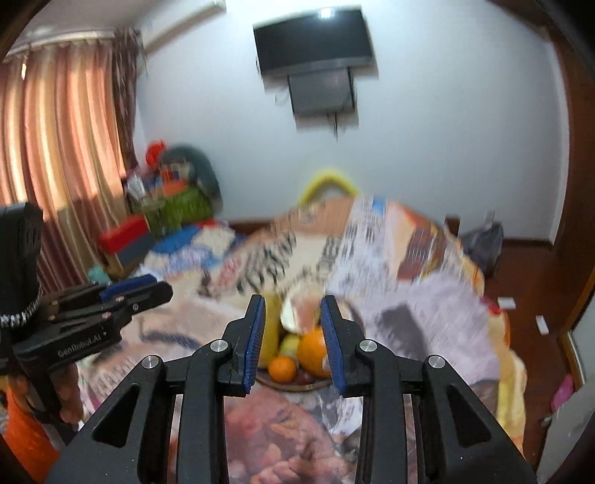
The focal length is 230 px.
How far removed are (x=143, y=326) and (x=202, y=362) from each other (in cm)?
47.3

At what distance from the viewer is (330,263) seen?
0.563m

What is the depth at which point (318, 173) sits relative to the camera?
1517mm

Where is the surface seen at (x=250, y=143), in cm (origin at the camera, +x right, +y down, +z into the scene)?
(-29.5, -75.1, 153.1)

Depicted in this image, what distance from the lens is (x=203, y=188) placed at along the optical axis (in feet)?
5.492

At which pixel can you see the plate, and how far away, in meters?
[294,384], 0.260 meters

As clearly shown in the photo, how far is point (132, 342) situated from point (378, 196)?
154.0 centimetres

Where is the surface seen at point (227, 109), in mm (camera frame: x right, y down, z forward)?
(-471, -1017, 1437)

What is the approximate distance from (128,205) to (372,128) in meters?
1.963

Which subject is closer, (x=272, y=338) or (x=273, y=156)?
(x=272, y=338)

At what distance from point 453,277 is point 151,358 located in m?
0.535

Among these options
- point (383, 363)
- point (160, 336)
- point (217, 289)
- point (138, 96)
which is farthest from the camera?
point (138, 96)

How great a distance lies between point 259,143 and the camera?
1515 millimetres

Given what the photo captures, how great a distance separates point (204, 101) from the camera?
56.64 inches

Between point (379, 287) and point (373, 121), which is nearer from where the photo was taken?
point (379, 287)

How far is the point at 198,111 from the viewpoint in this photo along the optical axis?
1.491 metres

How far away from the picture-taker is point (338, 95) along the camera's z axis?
3.736 feet

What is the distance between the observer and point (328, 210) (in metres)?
0.716
